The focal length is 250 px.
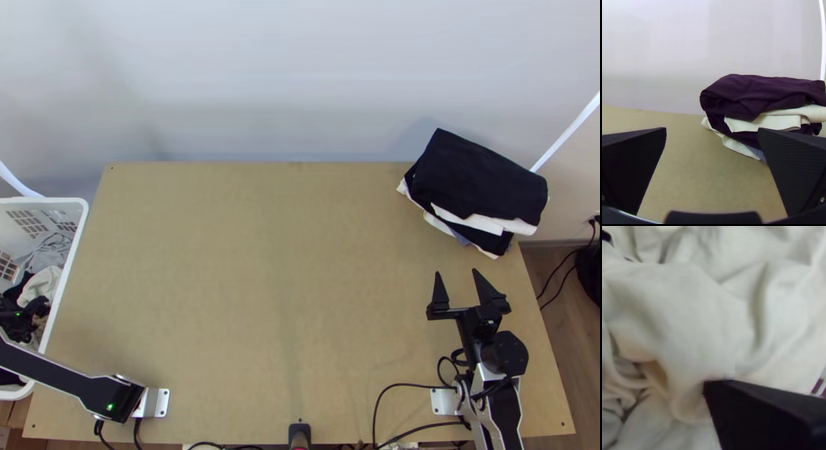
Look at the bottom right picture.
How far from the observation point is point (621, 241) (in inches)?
4.53

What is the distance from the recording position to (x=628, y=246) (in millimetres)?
116

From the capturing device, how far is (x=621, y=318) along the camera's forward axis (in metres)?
0.093

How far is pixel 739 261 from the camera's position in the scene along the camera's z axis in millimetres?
115
